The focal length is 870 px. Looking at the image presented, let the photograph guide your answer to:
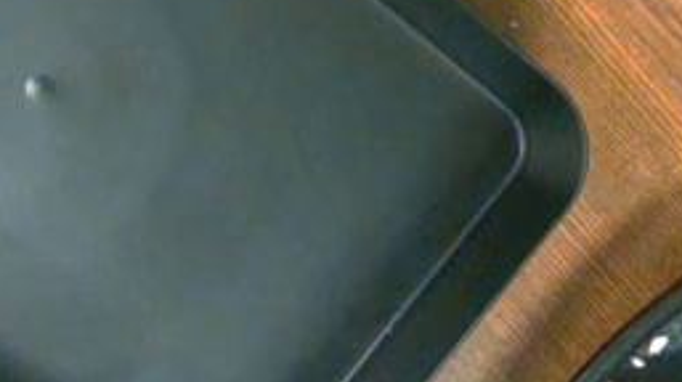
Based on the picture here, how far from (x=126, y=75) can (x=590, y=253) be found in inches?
6.06

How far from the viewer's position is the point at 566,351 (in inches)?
11.12

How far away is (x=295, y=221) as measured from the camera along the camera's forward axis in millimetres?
277

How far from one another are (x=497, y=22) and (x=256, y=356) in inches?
5.06

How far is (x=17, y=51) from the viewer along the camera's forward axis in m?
0.272

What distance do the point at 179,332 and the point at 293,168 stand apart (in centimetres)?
6.0

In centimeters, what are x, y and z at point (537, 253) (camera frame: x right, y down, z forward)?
(6.4, 2.1, 27.9)

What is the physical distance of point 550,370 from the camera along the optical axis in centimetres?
28.3

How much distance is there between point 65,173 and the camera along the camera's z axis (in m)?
0.275

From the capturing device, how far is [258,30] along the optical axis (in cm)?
27.1

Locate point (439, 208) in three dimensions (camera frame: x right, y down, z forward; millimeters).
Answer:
(32, 6, 276)

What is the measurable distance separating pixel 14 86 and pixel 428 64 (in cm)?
11.9

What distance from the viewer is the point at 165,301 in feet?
0.915

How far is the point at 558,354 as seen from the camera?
0.283 metres

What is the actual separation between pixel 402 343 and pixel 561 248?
0.060m

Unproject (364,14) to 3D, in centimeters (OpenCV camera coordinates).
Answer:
(0.8, -5.5, 27.0)

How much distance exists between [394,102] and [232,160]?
0.052m

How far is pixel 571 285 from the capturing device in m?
0.280
